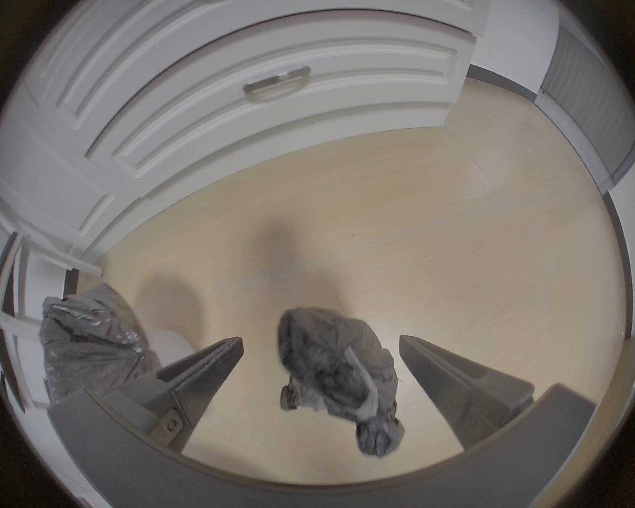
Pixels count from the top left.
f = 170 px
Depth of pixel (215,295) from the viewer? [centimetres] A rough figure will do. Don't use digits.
twenty-seven centimetres
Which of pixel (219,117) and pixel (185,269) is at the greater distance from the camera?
pixel (185,269)
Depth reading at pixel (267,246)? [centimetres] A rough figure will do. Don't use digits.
twenty-nine centimetres
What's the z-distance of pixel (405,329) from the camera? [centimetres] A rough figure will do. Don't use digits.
twenty-one centimetres
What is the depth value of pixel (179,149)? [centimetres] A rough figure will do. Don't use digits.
twenty-four centimetres
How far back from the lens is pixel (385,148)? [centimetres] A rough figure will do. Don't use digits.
thirty-two centimetres
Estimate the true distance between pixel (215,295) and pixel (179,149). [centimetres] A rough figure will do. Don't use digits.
twenty-nine centimetres
